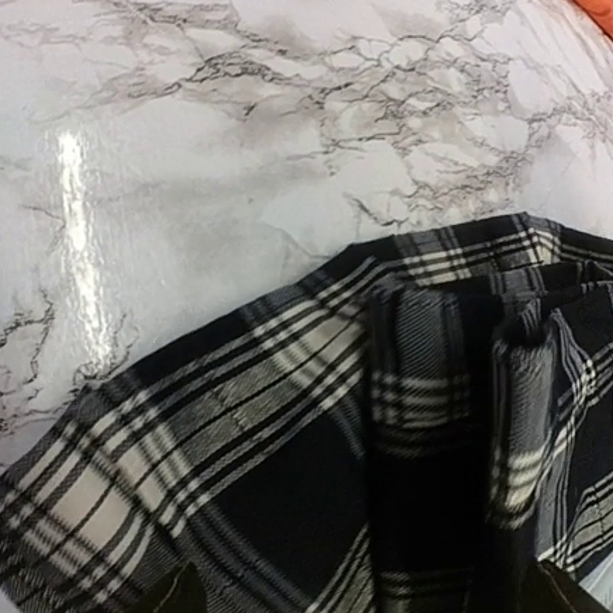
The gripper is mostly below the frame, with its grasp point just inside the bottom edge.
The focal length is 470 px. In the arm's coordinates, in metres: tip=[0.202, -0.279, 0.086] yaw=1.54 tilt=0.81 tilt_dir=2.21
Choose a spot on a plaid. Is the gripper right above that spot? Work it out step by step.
Plaid: at (304, 499)
Where the gripper would land: (246, 524)
Error right in the image: about 0.020 m
Error up in the image: about 0.006 m
Image right, in the arm's axes = (cos(yaw), sin(yaw)) = (cos(1.54), sin(1.54)) = (0.031, 1.000)
Image up, in the arm's axes = (-sin(yaw), cos(yaw)) = (-1.000, 0.031)
Move = error right * image right + error up * image up = 0.020 * (0.031, 1.000) + 0.006 * (-1.000, 0.031) = (-0.005, 0.020) m
New position = tip + move = (0.202, -0.279) + (-0.005, 0.020) = (0.197, -0.259) m
Distance to move = sqrt((-0.005)^2 + 0.020^2) = 0.021 m
Lined up (within 0.02 m)? 0.021 >= 0.02, so no
